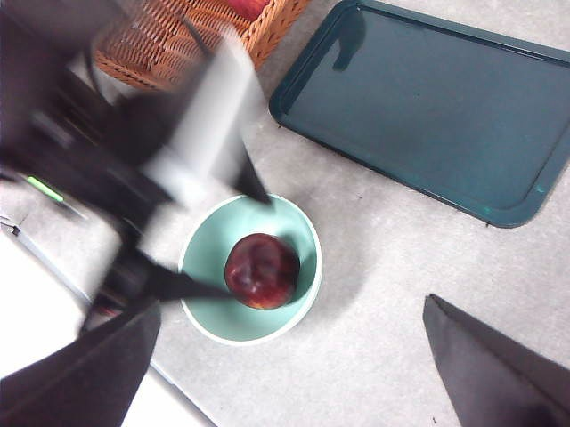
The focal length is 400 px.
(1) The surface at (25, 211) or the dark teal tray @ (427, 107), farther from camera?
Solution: The surface at (25, 211).
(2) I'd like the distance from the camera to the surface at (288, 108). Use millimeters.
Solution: 414 millimeters.
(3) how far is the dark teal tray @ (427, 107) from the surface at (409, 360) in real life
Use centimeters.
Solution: 21.9 centimeters.
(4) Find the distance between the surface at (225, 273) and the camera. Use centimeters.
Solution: 31.3 centimeters.
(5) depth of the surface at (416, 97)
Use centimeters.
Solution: 37.2 centimeters.
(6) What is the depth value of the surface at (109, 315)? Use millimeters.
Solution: 219 millimeters.
